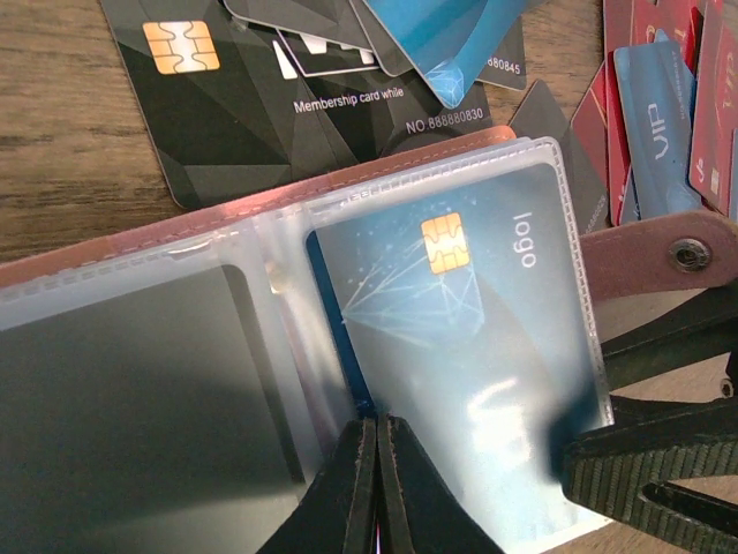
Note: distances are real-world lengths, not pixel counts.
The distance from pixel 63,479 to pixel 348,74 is 9 centimeters.
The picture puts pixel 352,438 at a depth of 8 centimeters.
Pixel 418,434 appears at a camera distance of 10 centimeters.
